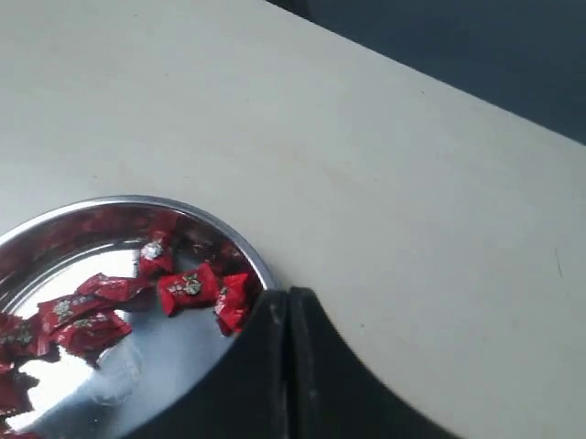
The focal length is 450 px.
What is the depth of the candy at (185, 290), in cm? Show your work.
Real span ≈ 4.0 cm
Opposite edges: (160, 299), (216, 281)
Span in pixels = √((216 - 160)² + (299 - 281)²) = 59 px
Distance from the camera = focal length · real span / span in pixels = 450 · 4.0 / 59 = 30.5 cm
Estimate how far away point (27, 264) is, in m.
0.322
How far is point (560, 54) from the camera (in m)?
0.517
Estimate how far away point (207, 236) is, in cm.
32.3
